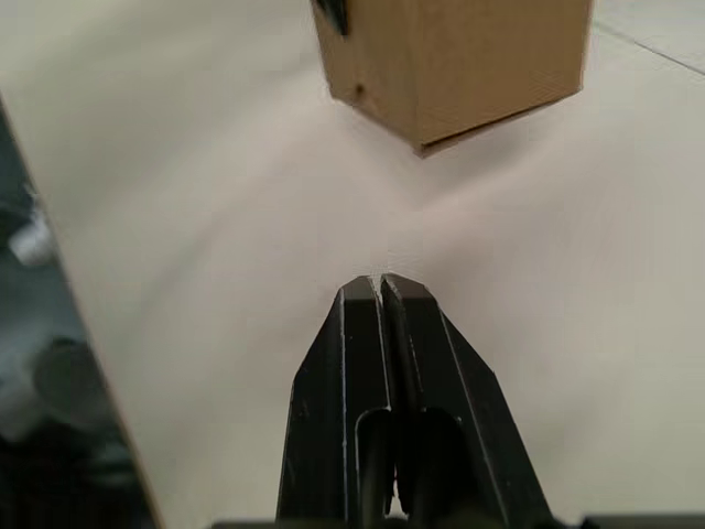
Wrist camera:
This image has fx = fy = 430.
> Range to the spot at pixel x=84, y=277? Tell me briefly.
About 23.0 centimetres from the camera.
> What's the distance between the spot at pixel x=447, y=192 and the spot at pixel x=84, y=277? Tell me briefly.
Roughly 19.8 centimetres.
> Which lies at a shorter distance from the camera: the spot at pixel x=306, y=403 or the spot at pixel x=479, y=105? Answer in a sentence.
That's the spot at pixel x=306, y=403.
> What distance is the spot at pixel x=447, y=192 from the camera at? Tell me briefly.
Around 22.4 centimetres.
> Which of these is closer to the viewer: the spot at pixel x=432, y=388 or the spot at pixel x=422, y=93? Answer in a sentence.
It looks like the spot at pixel x=432, y=388 is nearer.
